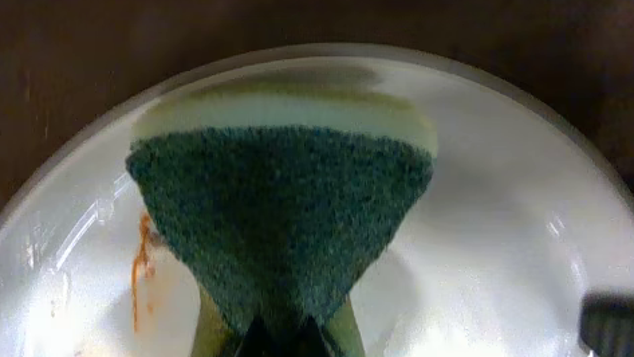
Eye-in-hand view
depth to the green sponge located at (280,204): 3in
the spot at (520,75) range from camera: 5in
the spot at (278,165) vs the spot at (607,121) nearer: the spot at (278,165)
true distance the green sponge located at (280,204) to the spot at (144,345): 3in
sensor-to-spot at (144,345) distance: 5in
